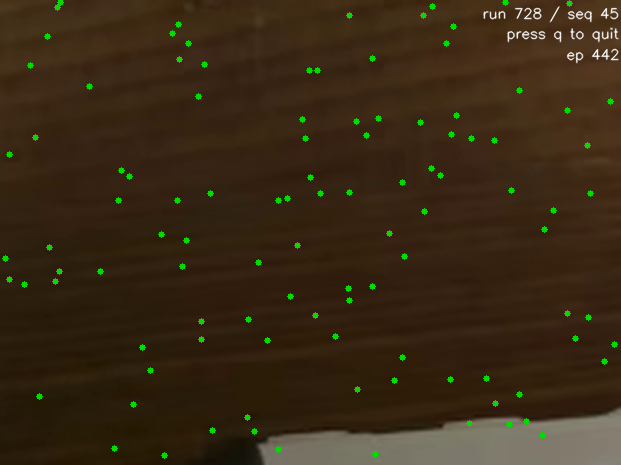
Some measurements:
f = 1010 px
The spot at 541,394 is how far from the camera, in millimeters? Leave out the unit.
207
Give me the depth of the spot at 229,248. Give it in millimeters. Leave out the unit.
231
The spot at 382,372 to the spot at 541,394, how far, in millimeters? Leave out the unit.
33
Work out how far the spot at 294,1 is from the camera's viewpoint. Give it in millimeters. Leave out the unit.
239
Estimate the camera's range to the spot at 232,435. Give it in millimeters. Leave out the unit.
221
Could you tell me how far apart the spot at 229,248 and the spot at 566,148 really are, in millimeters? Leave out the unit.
76
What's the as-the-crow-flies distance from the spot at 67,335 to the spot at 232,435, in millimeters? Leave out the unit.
42
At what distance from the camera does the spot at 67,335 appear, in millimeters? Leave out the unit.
235
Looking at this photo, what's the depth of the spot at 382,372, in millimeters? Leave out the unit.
217
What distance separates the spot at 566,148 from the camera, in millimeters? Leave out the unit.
217
